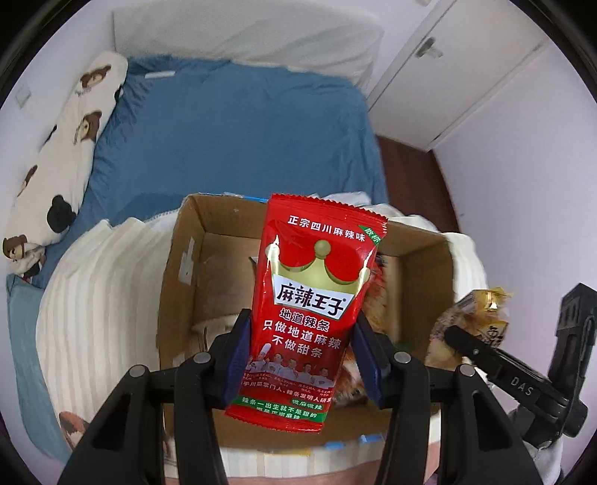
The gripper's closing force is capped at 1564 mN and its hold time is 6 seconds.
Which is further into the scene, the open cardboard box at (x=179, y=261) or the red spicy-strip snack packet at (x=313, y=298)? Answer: My answer is the open cardboard box.
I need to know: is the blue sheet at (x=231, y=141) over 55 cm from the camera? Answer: Yes.
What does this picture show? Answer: A gripper is holding a red snack packet over an open cardboard box on a bed.
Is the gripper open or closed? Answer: The gripper is closed on a packet.
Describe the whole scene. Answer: A black gripper holds a red snack packet with Chinese writing above an open cardboard box on a bed. The bed has a blue sheet, a striped cream cover and a pillow with bears on it. A shiny gold-wrapped item is by the box on the right, and a white door is in the background.
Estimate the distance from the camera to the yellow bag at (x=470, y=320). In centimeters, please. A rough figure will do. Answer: Roughly 18 cm.
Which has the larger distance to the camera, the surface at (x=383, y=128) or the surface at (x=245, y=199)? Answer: The surface at (x=383, y=128) is further.
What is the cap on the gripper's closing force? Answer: 1564 mN
